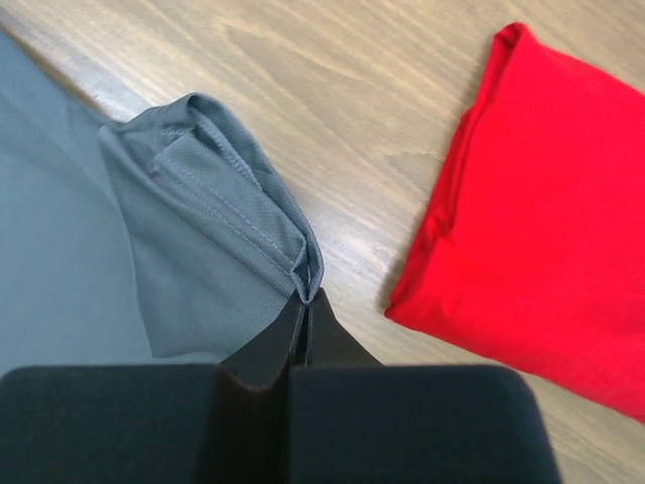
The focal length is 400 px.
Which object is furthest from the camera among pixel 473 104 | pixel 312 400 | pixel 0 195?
pixel 473 104

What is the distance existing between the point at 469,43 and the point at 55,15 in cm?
26.7

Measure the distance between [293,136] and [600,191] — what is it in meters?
0.21

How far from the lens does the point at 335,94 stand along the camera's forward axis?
0.861ft

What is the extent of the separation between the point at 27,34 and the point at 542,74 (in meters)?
0.32

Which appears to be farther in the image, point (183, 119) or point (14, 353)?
point (14, 353)

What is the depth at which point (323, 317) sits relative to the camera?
0.11 meters

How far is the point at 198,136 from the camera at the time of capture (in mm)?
211

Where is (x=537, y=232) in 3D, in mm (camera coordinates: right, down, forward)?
(137, -8, 253)

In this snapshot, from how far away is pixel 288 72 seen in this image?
0.26 metres

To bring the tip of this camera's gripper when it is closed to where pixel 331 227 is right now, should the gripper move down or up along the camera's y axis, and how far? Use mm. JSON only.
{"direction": "up", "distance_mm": 31}

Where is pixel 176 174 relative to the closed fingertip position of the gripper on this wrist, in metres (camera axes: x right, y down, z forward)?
(-0.073, -0.056, 0.061)

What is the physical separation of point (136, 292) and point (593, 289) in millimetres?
292

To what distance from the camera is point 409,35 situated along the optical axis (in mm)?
267

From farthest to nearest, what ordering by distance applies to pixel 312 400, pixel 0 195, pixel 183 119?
pixel 0 195, pixel 183 119, pixel 312 400

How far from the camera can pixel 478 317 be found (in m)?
0.24

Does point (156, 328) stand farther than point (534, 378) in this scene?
No

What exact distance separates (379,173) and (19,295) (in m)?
0.24

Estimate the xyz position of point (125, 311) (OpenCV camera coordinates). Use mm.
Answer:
(-125, 42, 246)

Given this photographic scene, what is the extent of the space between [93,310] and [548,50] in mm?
332

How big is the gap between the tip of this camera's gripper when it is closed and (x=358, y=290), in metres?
0.12

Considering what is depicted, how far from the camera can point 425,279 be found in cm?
24.1

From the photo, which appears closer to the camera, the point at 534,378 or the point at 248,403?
the point at 248,403

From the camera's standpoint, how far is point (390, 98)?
0.27m

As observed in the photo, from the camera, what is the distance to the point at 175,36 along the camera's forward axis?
249mm

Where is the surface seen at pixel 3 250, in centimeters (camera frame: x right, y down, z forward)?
(-19.5, 0.4, 23.7)

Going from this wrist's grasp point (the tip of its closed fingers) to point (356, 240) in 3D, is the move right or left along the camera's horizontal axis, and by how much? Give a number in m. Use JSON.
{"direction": "right", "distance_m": 0.027}
